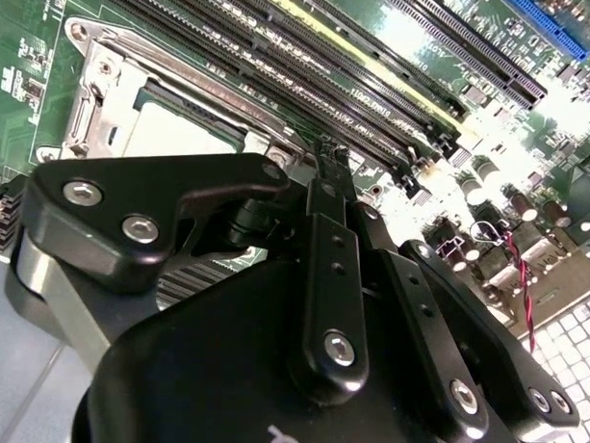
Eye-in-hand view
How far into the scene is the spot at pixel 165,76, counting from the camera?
About 13.7 cm.
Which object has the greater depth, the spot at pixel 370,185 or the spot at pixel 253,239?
The spot at pixel 370,185.
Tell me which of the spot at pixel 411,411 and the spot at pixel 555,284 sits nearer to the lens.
The spot at pixel 411,411.
